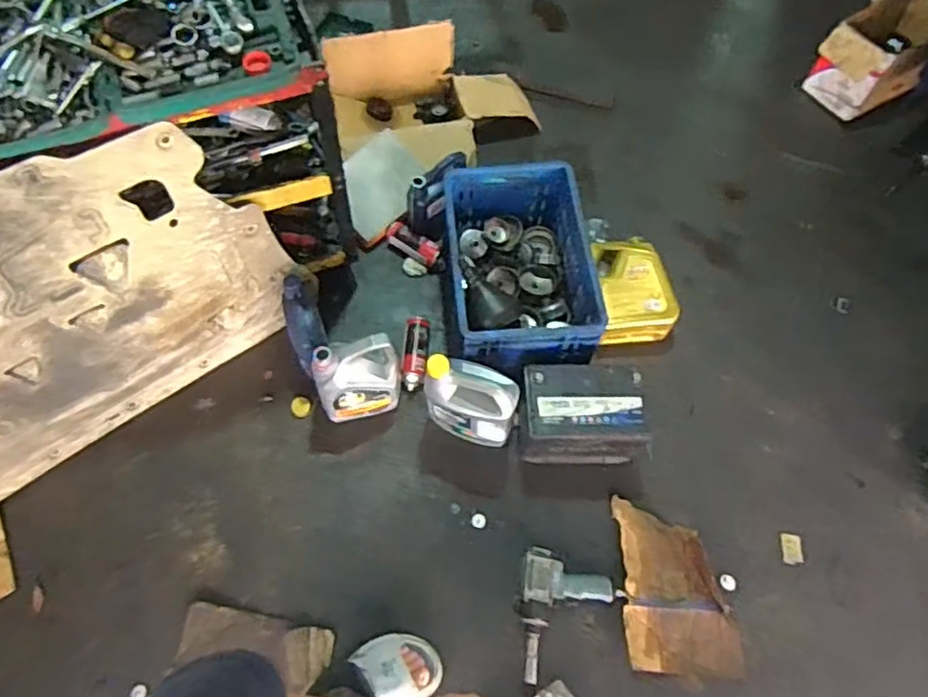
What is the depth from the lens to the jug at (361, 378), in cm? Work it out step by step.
Edges: (313, 382), (399, 363)
Real size across the line of sight ≈ 20.2 cm
Size in the image = √((399 − 313)² + (382 − 363)²) = 88 px
Focal length ≈ 650 px
Distance = focal length × real size ÷ size in the image = 650 × 20.2 ÷ 88 = 149.2 cm
